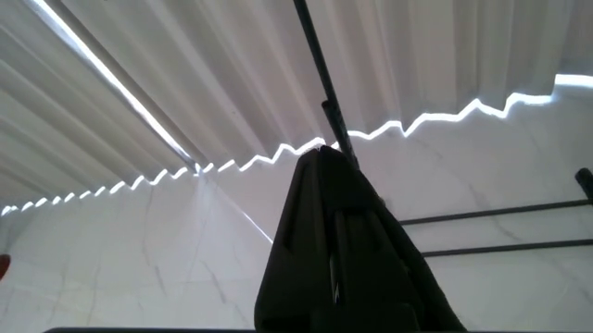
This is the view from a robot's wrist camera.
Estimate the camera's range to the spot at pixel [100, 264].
1678 mm.
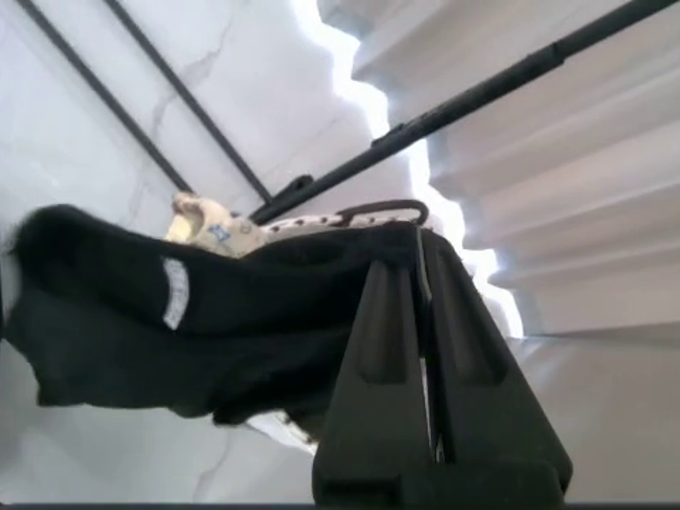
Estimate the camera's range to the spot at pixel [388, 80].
1278 mm.
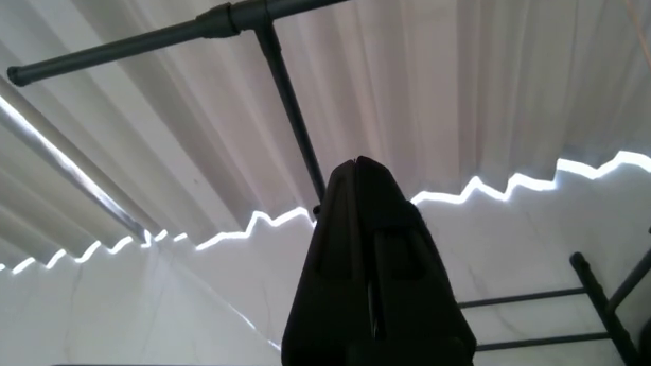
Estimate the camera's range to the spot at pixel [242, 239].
1577 mm.
